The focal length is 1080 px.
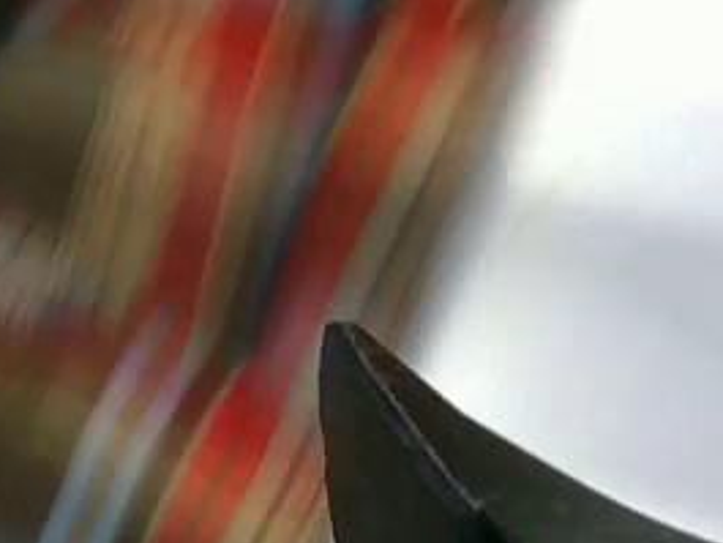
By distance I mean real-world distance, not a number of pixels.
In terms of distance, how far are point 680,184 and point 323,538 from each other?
0.404ft

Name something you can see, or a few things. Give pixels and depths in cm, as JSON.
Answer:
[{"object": "blurred plaid cloth", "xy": [105, 53], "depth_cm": 25.3}]

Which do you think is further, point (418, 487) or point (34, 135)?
point (34, 135)

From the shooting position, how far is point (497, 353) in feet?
0.86

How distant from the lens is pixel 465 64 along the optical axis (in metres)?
0.24

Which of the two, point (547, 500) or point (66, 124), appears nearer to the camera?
point (547, 500)

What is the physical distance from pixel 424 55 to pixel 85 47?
0.269 feet

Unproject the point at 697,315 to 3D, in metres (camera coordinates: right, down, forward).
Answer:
(0.072, 0.009, 0.250)

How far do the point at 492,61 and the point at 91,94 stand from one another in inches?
3.77

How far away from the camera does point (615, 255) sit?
252mm

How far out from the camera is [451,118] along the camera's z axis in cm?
24.6

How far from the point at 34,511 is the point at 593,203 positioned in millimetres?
175

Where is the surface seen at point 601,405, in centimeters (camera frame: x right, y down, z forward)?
(5.4, 3.0, 26.0)

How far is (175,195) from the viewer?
0.26 meters

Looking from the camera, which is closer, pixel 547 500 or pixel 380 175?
pixel 547 500

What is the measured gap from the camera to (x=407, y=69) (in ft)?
0.79

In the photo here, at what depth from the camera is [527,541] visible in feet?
0.26

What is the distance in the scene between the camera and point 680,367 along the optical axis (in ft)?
0.83
